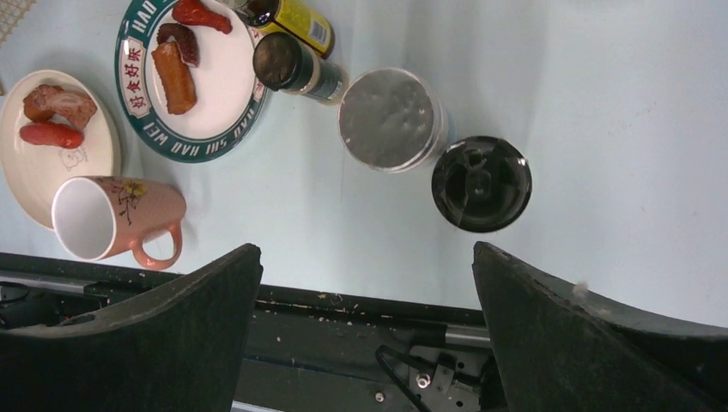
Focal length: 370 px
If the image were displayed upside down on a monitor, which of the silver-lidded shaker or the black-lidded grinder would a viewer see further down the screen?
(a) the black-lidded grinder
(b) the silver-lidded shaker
(b)
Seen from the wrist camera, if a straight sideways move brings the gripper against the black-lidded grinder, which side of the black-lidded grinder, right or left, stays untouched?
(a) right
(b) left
(a)
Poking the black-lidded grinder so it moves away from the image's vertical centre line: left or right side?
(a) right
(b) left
(b)
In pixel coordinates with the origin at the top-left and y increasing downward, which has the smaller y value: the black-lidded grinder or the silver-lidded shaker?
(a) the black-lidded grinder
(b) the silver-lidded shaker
(b)
